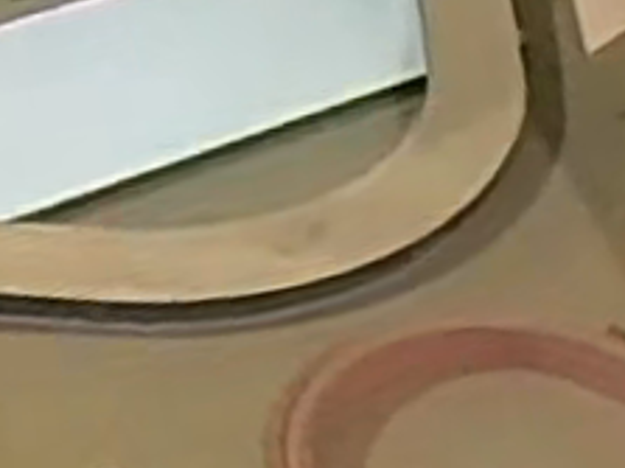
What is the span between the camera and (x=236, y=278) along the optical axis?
2.720ft

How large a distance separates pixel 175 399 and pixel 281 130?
209 millimetres

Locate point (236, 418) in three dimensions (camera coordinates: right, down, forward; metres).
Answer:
(-0.032, 0.079, 0.775)

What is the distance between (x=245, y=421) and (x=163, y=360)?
4.8 cm

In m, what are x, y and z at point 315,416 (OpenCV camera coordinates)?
(0.001, 0.074, 0.744)

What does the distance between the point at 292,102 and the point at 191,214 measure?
12.3 centimetres

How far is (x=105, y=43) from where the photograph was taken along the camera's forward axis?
3.180ft

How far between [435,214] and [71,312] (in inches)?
6.99

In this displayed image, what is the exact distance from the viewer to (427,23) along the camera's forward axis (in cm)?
100.4

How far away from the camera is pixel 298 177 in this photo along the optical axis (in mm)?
891

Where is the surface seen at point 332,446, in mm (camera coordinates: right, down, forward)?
(8, 86, 740)

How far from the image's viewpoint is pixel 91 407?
2.527ft

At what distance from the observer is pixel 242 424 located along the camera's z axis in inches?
30.44

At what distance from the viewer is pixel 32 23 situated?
969mm

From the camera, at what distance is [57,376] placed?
0.778m

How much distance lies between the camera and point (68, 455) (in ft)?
2.472
